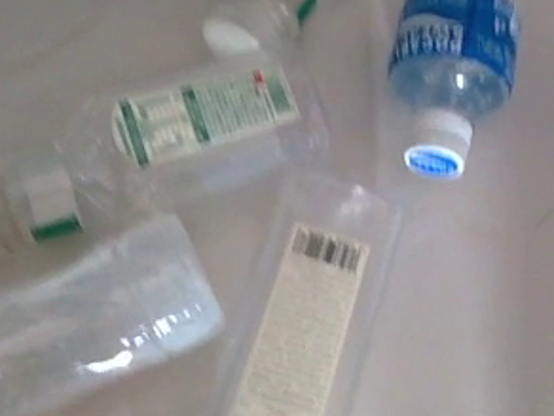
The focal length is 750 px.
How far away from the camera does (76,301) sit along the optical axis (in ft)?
0.959

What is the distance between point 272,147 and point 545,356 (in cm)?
17.0

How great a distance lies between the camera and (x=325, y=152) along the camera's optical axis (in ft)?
1.082

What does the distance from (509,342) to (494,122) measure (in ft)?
0.396

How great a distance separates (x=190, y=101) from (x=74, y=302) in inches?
3.65

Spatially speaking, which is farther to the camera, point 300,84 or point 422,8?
point 422,8

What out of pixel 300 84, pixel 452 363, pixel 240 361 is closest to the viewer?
pixel 240 361

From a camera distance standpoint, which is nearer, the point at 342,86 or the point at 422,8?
the point at 422,8

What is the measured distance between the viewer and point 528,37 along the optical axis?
42.1 centimetres

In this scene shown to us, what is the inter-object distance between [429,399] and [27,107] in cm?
23.8

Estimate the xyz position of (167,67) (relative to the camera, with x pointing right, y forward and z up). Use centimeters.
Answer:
(-5.5, 39.2, 7.2)

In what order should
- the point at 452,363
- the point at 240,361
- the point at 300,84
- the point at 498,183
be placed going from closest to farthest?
1. the point at 240,361
2. the point at 300,84
3. the point at 452,363
4. the point at 498,183

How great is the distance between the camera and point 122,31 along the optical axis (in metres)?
0.396

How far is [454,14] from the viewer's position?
0.345 metres

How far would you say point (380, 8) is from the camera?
0.417 metres

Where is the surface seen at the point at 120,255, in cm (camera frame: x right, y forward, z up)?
(-5.9, 29.9, -1.8)

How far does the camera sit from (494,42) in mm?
344

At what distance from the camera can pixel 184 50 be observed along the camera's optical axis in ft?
1.300

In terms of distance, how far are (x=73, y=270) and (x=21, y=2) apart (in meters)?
0.170

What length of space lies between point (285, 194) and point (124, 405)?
0.113 m

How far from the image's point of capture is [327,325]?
29.5 cm

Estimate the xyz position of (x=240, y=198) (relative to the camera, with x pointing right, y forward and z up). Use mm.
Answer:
(-17, 368, 5)

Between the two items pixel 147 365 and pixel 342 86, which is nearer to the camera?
pixel 147 365
